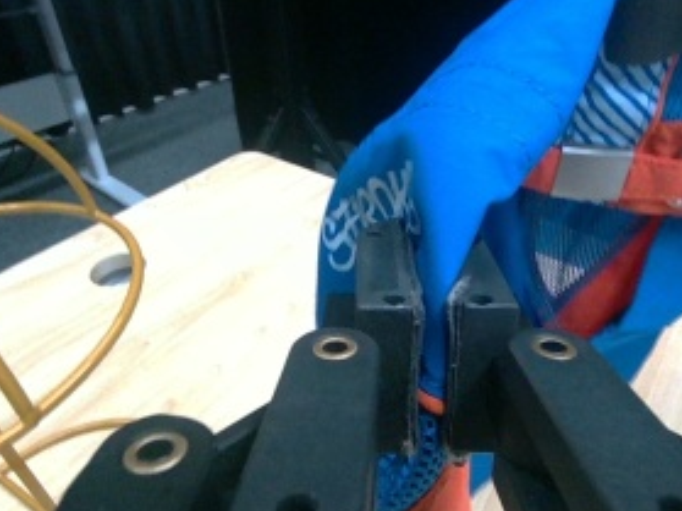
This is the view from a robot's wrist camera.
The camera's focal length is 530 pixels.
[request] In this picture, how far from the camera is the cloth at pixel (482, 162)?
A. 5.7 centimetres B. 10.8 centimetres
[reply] B
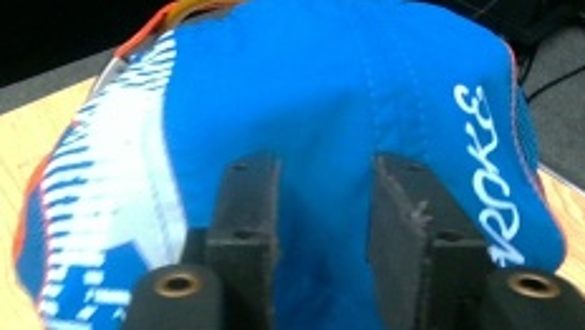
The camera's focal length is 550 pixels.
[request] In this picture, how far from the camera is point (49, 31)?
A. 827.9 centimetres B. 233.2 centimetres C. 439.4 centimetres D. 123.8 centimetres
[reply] D
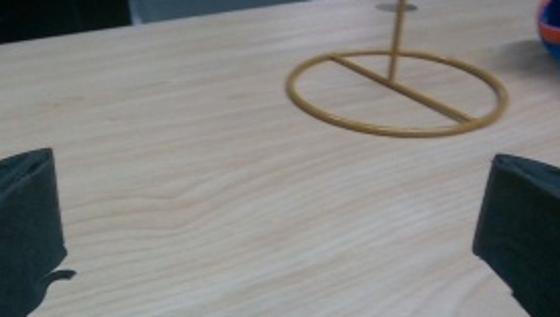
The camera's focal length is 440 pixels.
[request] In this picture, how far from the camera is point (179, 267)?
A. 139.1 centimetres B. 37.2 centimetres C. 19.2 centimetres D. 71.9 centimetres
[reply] C
